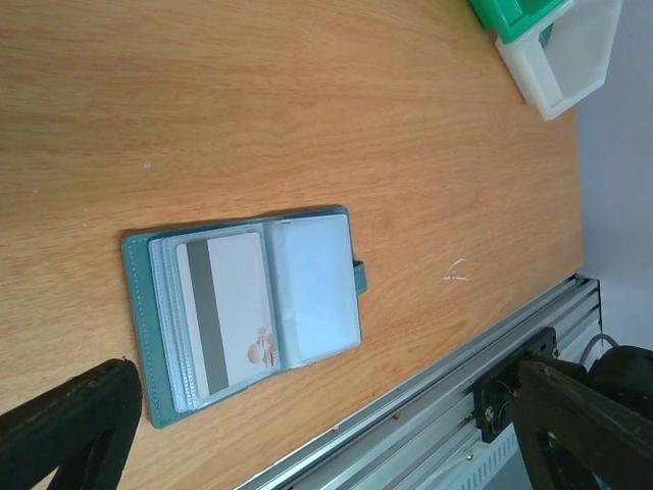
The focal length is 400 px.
In the depth comparison of the point at column 506, row 313 and the pale card seen at column 223, row 311, the closer one is the pale card seen at column 223, row 311.
The segment joining the point at column 464, row 255 and the pale card seen at column 223, row 311 has a length of 28 cm.
Of the two, the point at column 370, row 106 and the point at column 590, row 268, the one nearest the camera is the point at column 370, row 106.
Measured from the camera, the point at column 390, row 406 is 35 cm away.
